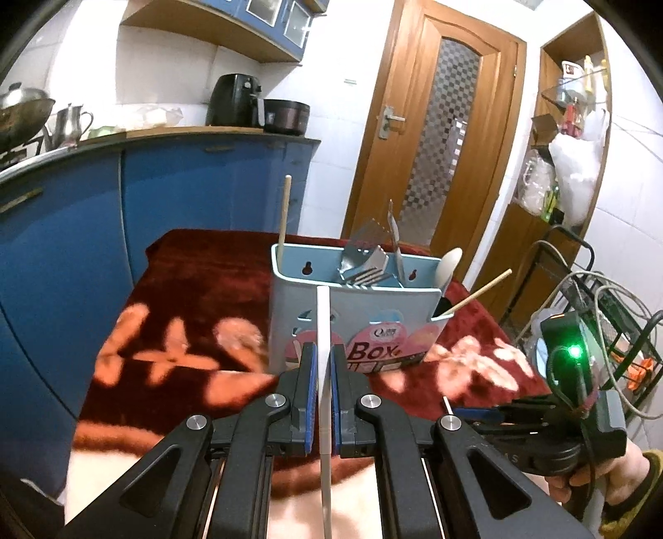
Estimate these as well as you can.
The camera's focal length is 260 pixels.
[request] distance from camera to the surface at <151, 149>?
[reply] 45.1 cm
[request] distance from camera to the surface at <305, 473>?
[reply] 15.6 cm
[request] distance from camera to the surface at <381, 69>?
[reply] 102.7 cm
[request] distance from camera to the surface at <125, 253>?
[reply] 50.0 cm
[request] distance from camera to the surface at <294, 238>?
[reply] 50.3 cm
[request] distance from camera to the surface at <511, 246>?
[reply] 101.7 cm
